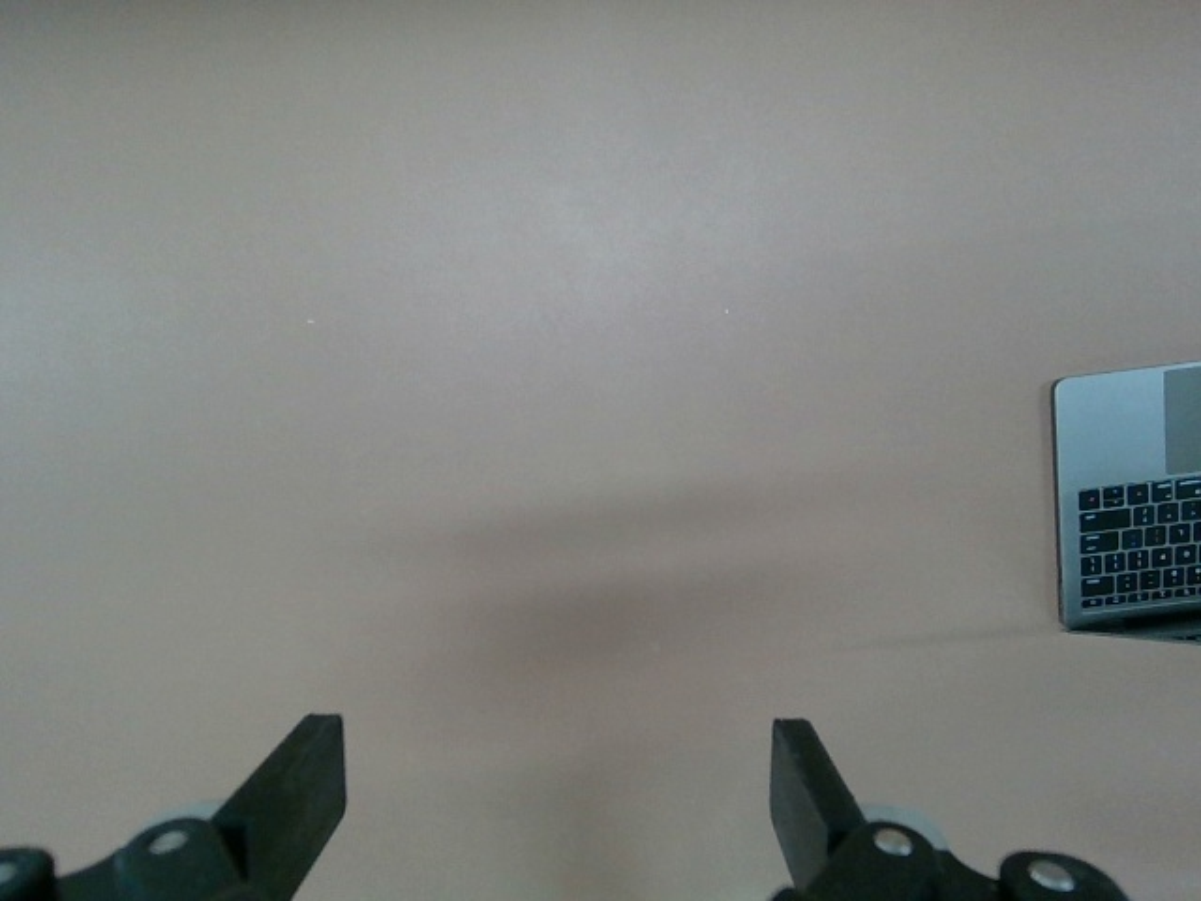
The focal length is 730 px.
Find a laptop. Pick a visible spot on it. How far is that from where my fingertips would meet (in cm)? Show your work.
Where the fingertips would meet: at (560, 733), depth: about 16.4 cm
Laptop: at (1128, 427), depth: about 57.0 cm
Forward = object depth - fingertip depth = 57.0 - 16.4 = 40.6 cm
Right of the fingertips: about 42.4 cm
Down from the fingertips: about -8.7 cm
Straight-line distance = sqrt(forward^2 + right^2 + down^2) = sqrt(40.6^2 + 42.4^2 + (-8.7)^2) = 59.3 cm
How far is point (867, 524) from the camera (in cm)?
58.9
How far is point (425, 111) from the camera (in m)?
0.544
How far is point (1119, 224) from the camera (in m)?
0.551
